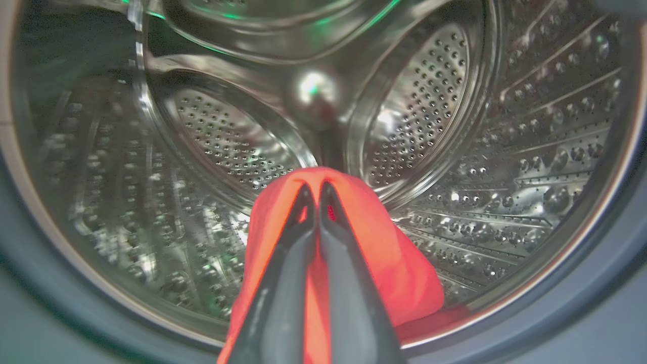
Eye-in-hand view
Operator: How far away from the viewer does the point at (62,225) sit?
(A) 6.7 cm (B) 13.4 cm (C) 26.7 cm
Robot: B
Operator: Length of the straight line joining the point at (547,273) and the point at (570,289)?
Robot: 1.8 cm.
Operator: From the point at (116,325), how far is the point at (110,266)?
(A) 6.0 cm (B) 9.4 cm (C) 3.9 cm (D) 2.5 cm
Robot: C
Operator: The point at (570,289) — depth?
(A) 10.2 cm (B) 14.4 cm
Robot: B
